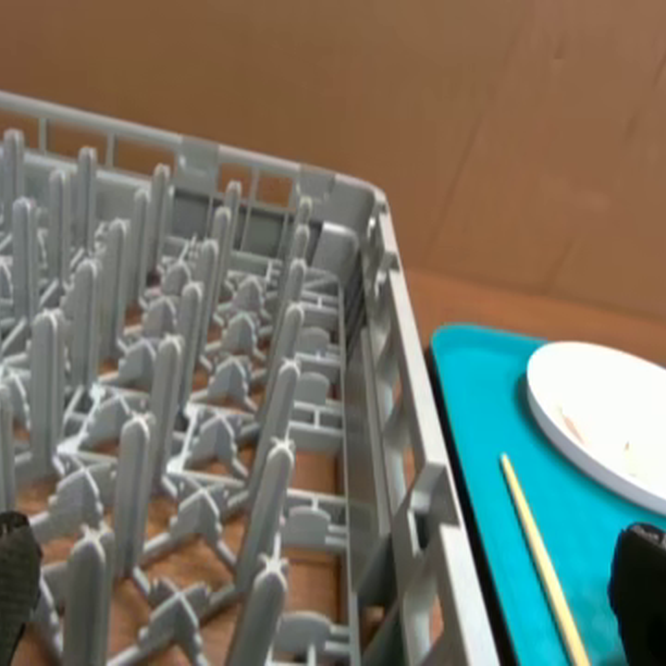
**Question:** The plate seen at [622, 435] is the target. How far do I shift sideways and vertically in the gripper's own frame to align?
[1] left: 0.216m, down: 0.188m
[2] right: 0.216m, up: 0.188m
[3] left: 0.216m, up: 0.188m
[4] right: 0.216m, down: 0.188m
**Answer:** 4

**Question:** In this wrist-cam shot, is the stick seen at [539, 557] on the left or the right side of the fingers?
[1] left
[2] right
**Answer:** 2

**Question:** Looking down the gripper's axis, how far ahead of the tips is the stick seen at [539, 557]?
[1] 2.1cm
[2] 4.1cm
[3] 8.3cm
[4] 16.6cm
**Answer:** 4

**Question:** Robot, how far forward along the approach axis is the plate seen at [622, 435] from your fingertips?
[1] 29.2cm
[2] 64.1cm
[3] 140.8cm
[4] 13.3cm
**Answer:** 1

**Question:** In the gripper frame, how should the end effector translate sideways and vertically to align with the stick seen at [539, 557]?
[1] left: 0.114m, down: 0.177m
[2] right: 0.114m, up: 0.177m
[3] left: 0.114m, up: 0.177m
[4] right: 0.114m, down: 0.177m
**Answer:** 4

